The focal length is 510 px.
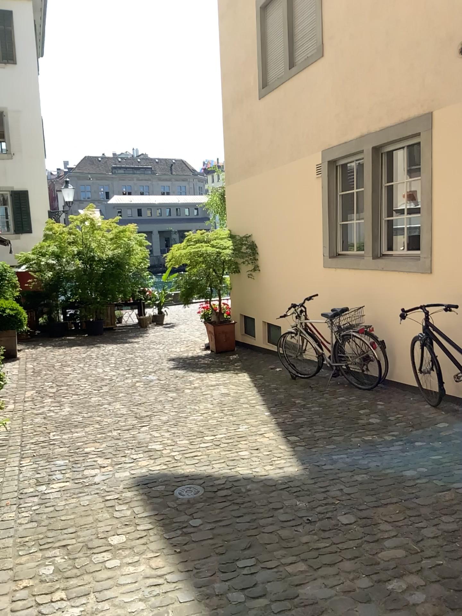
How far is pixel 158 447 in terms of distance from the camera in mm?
4000

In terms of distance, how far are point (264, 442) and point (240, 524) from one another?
4.43 feet

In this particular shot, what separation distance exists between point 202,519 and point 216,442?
127 cm

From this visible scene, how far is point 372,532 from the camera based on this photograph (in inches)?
103

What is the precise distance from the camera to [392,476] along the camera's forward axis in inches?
131

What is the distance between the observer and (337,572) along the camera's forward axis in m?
2.28

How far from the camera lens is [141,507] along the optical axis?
9.82ft

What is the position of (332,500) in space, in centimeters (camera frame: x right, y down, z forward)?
(58, 113, 300)

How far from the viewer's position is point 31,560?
2.49 m

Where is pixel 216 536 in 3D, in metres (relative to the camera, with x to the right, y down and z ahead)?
(-0.08, 1.18, 2.63)

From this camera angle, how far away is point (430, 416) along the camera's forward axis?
464 centimetres

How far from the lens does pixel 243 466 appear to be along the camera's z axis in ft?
11.7

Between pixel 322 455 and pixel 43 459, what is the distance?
2089 mm

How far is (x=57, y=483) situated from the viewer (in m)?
3.42

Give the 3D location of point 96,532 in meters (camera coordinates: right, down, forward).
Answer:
(-0.72, 1.20, 2.74)
